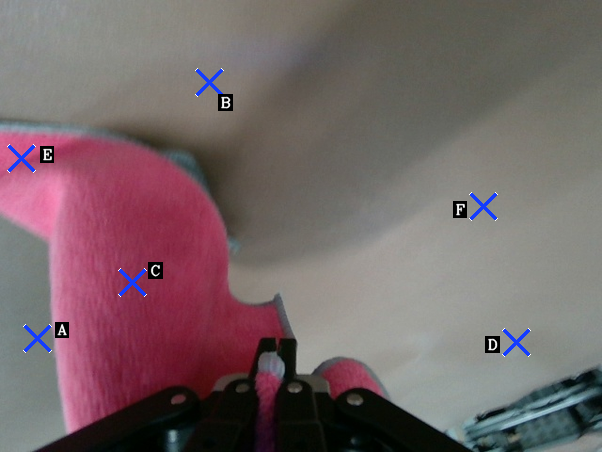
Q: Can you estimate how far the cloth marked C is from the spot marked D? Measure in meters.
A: 0.445 m.
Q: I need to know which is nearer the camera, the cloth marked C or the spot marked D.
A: The cloth marked C.
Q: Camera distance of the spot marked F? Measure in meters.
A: 0.249 m.
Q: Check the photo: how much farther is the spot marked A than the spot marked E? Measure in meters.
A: 0.118 m.
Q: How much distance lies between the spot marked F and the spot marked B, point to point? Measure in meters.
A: 0.193 m.
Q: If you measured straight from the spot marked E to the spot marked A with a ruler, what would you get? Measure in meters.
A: 0.184 m.
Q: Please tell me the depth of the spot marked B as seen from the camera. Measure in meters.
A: 0.163 m.
